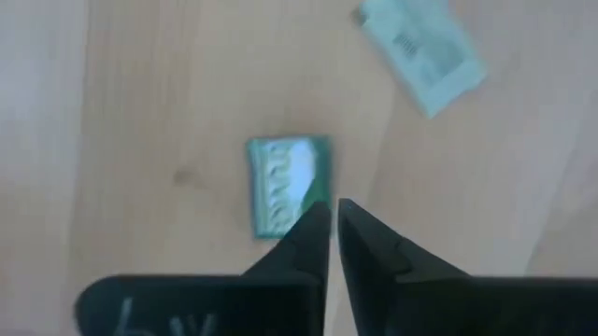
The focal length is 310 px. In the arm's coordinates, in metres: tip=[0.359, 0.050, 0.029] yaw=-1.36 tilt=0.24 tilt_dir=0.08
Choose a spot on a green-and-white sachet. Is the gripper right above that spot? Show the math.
Green-and-white sachet: at (284, 183)
Spot straight below the gripper: (318, 195)
Offset right in the picture ≈ -0.016 m
Offset up in the picture ≈ 0.006 m
Picture right, in the arm's axes = (cos(yaw), sin(yaw)) = (cos(-1.36), sin(-1.36)) = (0.209, -0.978)
Picture up, in the arm's axes = (-sin(yaw), cos(yaw)) = (0.978, 0.209)
Move = offset right × picture right + offset up × picture up = -0.016 × (0.209, -0.978) + 0.006 × (0.978, 0.209) = (0.003, 0.017) m
Goal = tip + move = (0.359, 0.050) + (0.003, 0.017) = (0.362, 0.067) m
Length of the move = √(0.003² + 0.017²) = 0.017 m
Lined up (within 0.02 m)? 0.017 < 0.02, so yes
